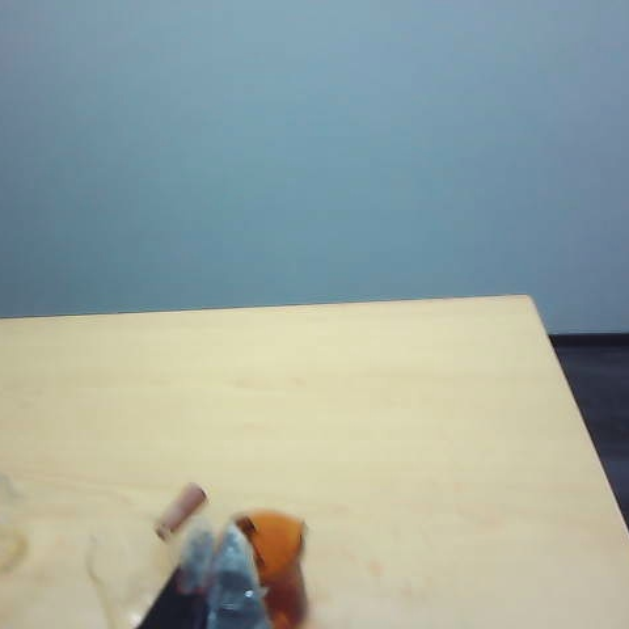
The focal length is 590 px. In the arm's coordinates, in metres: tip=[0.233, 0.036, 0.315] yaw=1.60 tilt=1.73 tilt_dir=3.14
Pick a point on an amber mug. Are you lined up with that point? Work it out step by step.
Amber mug: at (275, 577)
Spot straight below the gripper: below the image
Offset right in the image ≈ -0.023 m
Offset up in the image ≈ 0.208 m
Image right, in the arm's axes = (cos(yaw), sin(yaw)) = (cos(1.60), sin(1.60)) = (-0.029, 1.000)
Image up, in the arm's axes = (-sin(yaw), cos(yaw)) = (-1.000, -0.029)
Move = offset right × image right + offset up × image up = -0.023 × (-0.029, 1.000) + 0.208 × (-1.000, -0.029) = (-0.207, -0.029) m
Goal = tip + move = (0.233, 0.036) + (-0.207, -0.029) = (0.026, 0.007) m
Distance to move = √((-0.207)² + (-0.029)²) = 0.209 m
Lined up (within 0.02 m)? 0.209 ≥ 0.02, so no
